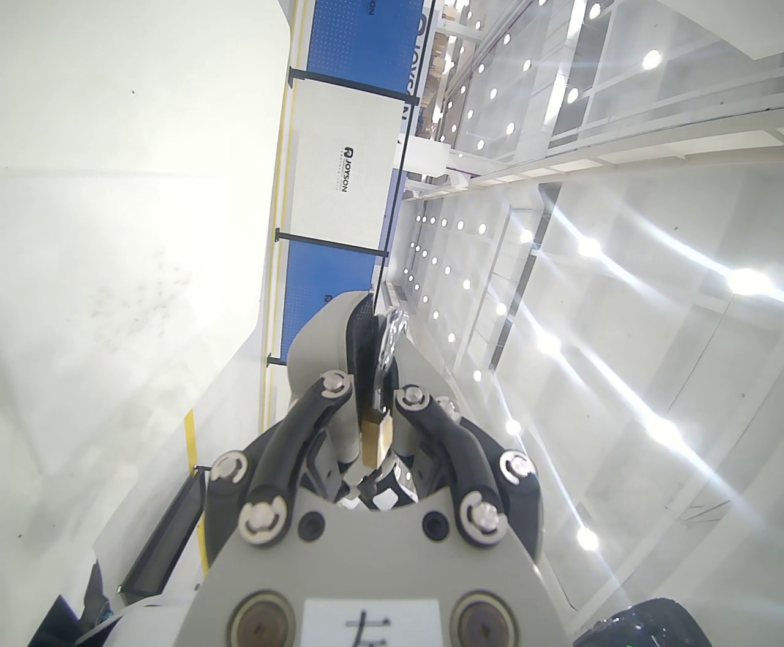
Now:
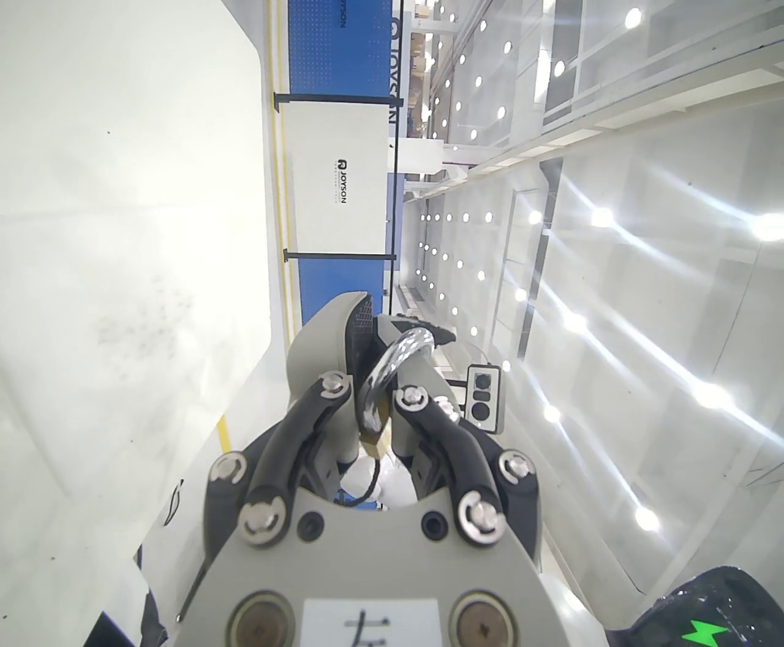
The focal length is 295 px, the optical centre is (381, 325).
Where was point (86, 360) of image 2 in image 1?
[78, 333]
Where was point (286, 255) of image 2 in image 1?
[278, 234]
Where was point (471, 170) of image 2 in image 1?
[473, 180]
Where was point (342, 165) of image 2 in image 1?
[348, 153]
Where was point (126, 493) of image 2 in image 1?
[99, 472]
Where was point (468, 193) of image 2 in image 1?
[466, 201]
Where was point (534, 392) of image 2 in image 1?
[500, 404]
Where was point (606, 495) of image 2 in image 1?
[553, 511]
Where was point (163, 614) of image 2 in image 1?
[106, 585]
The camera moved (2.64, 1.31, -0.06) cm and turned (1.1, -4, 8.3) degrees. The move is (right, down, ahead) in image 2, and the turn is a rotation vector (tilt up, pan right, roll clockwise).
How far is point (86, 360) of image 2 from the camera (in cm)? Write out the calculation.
Match in image 1: (78, 333)
Lens distortion: too large to triangulate
Depth by eye ≈ 21.6 cm
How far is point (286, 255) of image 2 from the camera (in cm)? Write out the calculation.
Match in image 1: (278, 234)
Lens distortion: small
Without the rotation = (278, 234) rotated by (-1.1, 4, -8.3) degrees = (290, 256)
Disparity in x = 290 - 286 = 4 px, too small to triangulate
Depth by eye ≈ 324.2 cm
